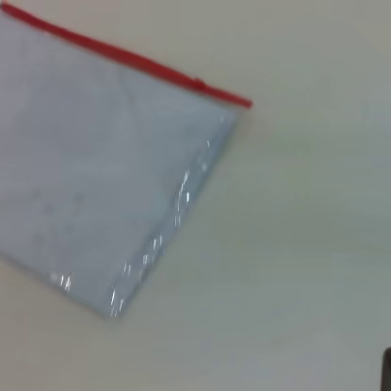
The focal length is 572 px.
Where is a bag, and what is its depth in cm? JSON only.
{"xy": [93, 178], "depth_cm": 53.8}
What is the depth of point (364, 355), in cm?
45.9
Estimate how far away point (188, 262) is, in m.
0.500
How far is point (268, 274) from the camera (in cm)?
49.0
